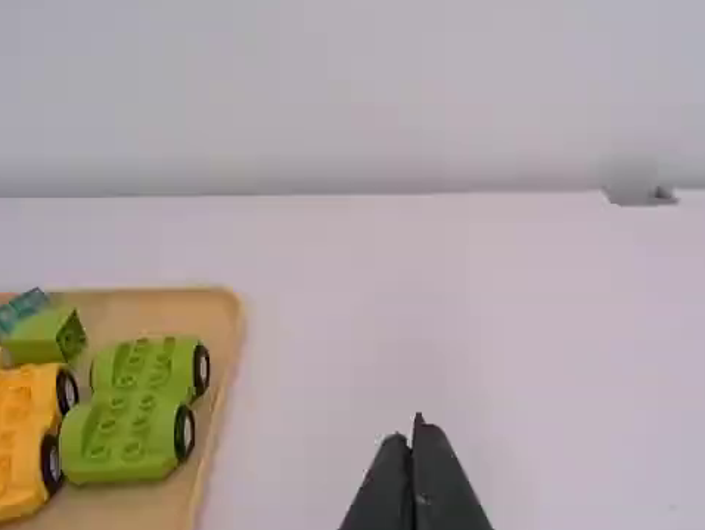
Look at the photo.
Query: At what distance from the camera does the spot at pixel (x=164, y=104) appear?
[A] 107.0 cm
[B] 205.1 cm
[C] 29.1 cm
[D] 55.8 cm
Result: [D]
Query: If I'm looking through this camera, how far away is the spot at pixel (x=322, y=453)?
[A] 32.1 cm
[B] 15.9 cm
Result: [A]
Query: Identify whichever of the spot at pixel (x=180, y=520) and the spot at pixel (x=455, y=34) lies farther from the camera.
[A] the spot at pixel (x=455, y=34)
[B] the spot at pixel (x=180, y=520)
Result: [A]
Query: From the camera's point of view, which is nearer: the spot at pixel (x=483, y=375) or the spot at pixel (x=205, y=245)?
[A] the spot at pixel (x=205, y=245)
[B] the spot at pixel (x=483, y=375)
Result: [B]
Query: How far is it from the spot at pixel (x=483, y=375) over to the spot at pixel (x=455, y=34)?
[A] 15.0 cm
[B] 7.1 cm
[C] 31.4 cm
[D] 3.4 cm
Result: [C]
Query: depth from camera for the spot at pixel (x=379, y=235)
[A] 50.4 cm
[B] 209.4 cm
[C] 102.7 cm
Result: [A]
